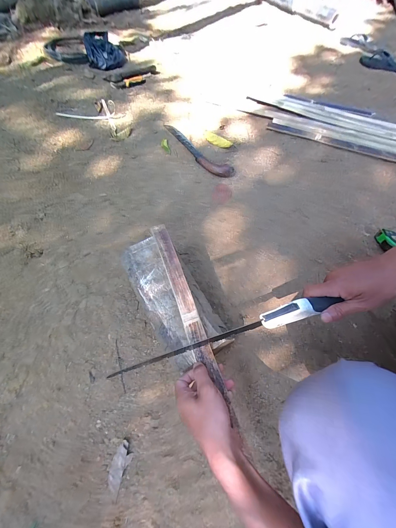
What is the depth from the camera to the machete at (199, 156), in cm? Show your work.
Edges: (164, 126), (235, 174)
Actual size across the view ≈ 33.3 cm
Size in the image = √((235 - 164)² + (174 - 126)²) = 86 px
Focal length ≈ 220 px
Distance = focal length · actual size / size in the image = 220 · 33.3 / 86 = 85.2 cm
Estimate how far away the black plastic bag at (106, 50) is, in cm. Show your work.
Edges: (85, 51), (124, 52)
Actual size across the view ≈ 22.7 cm
Size in the image = √((124 - 85)² + (52 - 51)²) = 39 px
Distance = focal length · actual size / size in the image = 220 · 22.7 / 39 = 128.1 cm
